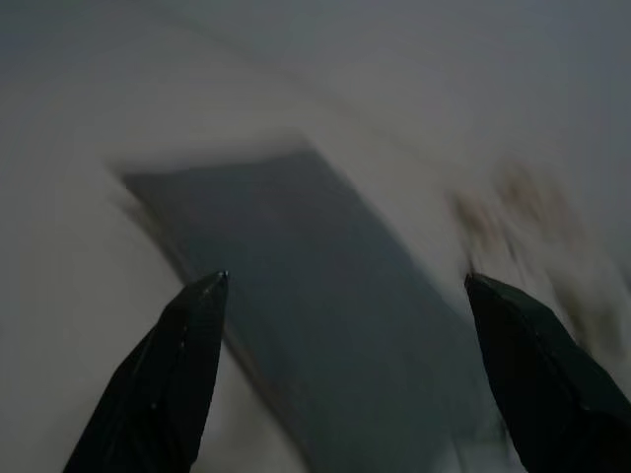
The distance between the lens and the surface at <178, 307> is 8.5 centimeters.
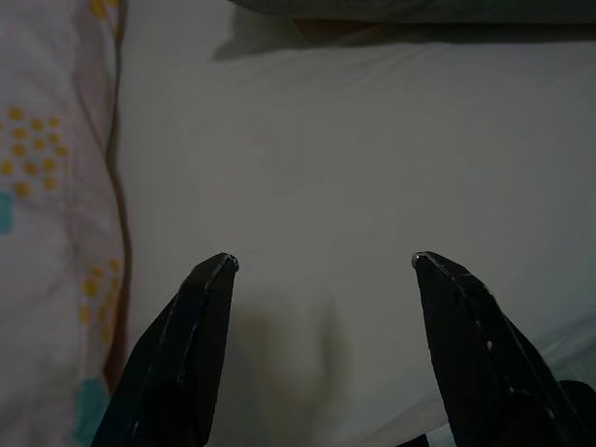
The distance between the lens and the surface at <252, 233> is 29.8 centimeters.
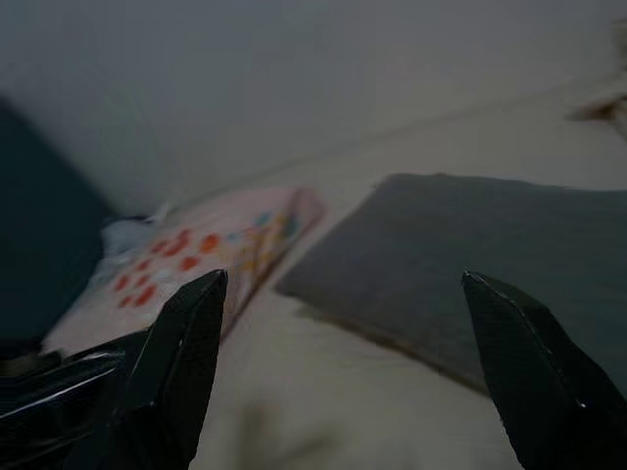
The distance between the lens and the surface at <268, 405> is 46.2 centimeters.
